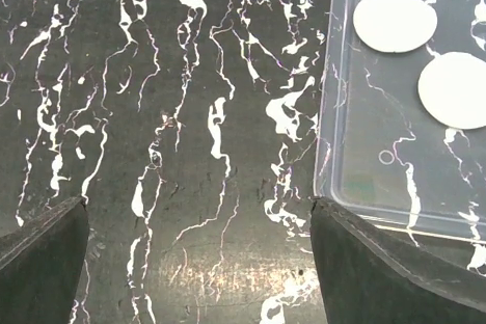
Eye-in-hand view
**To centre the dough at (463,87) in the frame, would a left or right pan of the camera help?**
Right

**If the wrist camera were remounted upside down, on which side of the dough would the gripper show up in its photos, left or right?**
Right

